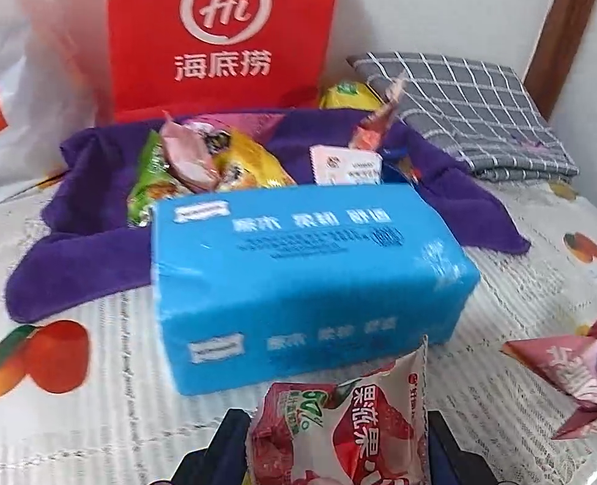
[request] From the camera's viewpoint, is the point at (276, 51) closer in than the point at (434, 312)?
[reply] no
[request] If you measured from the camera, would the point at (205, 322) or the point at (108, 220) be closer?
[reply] That would be the point at (205, 322).
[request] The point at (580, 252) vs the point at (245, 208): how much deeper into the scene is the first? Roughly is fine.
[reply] The point at (580, 252) sits 13 cm further back.
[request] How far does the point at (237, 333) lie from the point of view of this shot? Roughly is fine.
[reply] Depth: 15 cm.
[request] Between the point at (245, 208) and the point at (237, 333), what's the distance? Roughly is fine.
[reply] The distance is about 7 cm.
